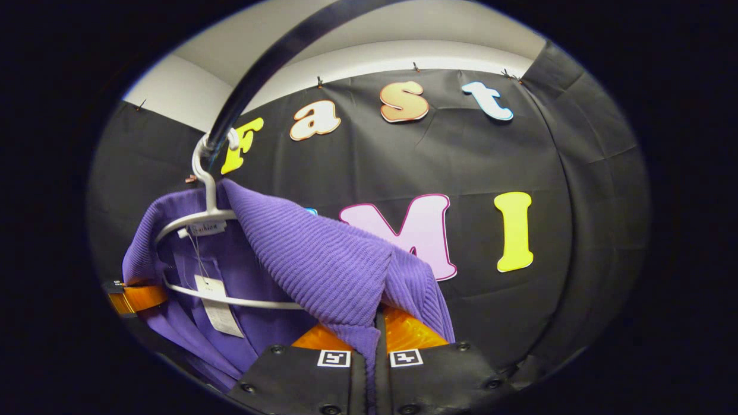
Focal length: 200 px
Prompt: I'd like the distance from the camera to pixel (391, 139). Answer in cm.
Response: Pixel (391, 139) is at a depth of 62 cm.

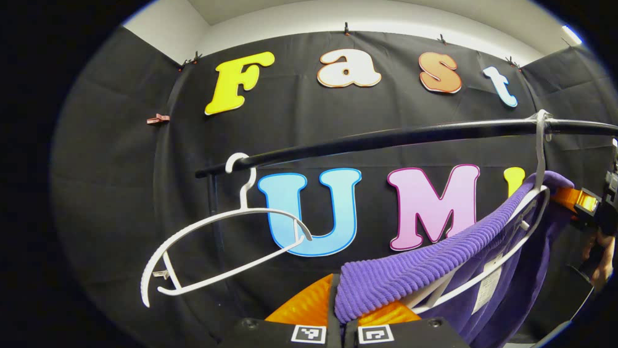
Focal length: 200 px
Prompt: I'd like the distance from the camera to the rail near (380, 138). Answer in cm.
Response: The rail near (380, 138) is at a depth of 17 cm.

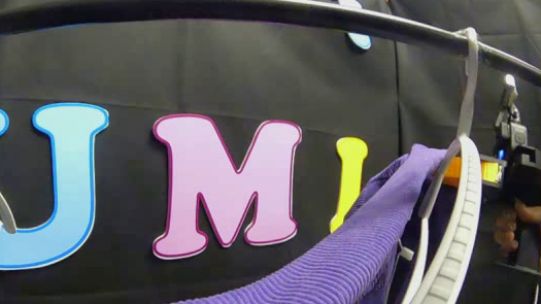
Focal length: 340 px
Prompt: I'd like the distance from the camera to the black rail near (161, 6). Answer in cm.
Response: The black rail near (161, 6) is at a depth of 15 cm.

